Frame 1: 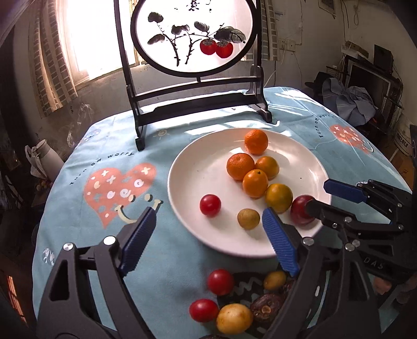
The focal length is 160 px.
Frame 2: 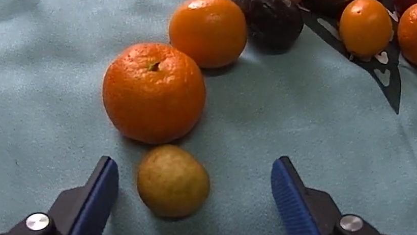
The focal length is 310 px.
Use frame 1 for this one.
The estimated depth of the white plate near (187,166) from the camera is 27 cm.
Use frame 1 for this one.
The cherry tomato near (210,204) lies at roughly 20 cm from the camera.
